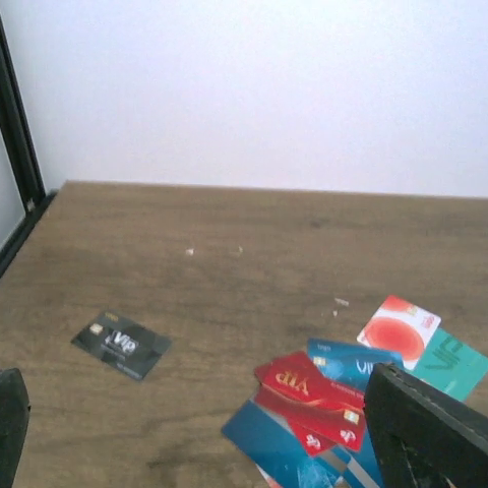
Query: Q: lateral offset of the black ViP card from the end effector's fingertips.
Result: Left by 7.3 cm.
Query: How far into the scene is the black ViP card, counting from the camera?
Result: 38.4 cm.
